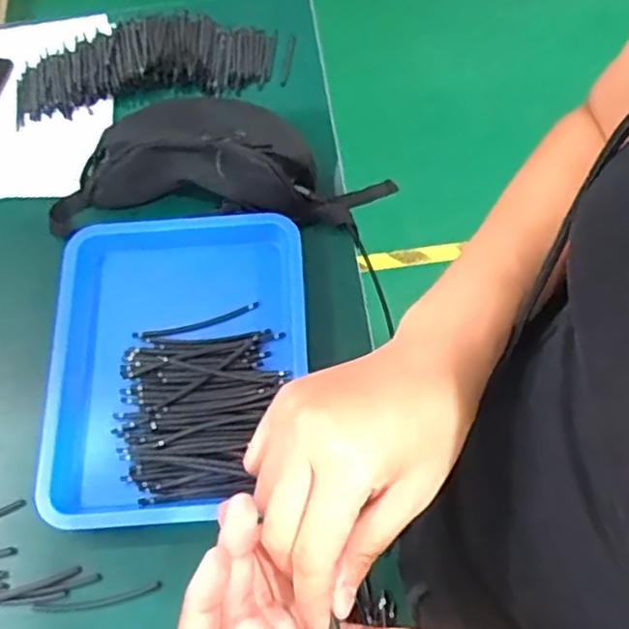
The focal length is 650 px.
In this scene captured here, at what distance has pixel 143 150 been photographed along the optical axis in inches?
28.50

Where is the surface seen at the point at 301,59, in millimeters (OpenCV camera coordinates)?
(-18, -347, 889)

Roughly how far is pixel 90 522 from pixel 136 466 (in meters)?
0.066

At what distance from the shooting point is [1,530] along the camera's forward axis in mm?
635

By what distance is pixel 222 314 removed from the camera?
0.721m

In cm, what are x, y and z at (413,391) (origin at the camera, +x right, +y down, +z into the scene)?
(4.4, 3.4, 29.0)

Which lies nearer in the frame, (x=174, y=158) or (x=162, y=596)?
(x=162, y=596)

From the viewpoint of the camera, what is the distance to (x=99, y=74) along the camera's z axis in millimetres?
856

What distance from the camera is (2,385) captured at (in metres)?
0.709

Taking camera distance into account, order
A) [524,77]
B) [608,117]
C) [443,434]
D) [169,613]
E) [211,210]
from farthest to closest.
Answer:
1. [524,77]
2. [211,210]
3. [169,613]
4. [608,117]
5. [443,434]

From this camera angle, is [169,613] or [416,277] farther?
[416,277]

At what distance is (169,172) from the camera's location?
0.755 metres

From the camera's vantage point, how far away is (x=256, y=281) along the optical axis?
0.732 meters

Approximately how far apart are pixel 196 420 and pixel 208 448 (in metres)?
0.030

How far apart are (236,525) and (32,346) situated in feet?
1.735

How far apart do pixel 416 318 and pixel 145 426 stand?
405 millimetres

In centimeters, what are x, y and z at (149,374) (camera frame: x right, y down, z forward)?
(-17.4, 6.4, 68.6)

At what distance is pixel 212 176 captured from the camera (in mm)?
757

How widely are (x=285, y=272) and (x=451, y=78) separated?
1.519 m

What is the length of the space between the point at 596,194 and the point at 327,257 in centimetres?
52.9

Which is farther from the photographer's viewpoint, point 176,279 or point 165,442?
point 176,279

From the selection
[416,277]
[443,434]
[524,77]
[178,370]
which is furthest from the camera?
[524,77]

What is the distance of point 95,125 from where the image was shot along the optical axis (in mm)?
843
